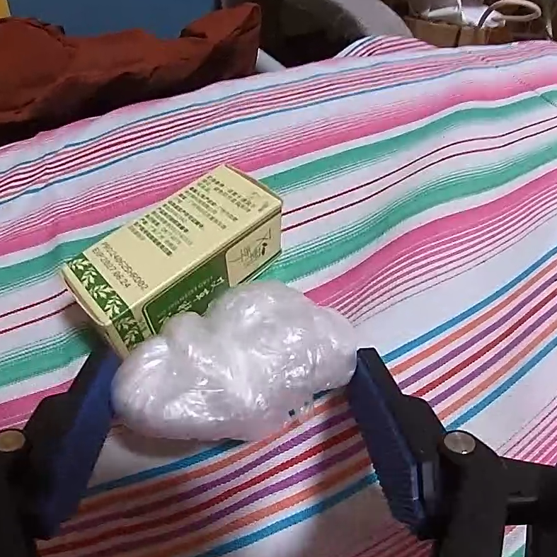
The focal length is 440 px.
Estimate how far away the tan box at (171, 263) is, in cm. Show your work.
True span ≈ 7.2 cm
Opposite edges: (88, 314), (278, 198)
Span in pixels = √((278 - 88)² + (314 - 198)²) = 223 px
Depth = focal length × true span / span in pixels = 440 × 7.2 / 223 = 14.2 cm
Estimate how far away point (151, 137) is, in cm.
22.9
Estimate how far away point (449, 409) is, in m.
0.118
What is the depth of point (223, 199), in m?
0.146
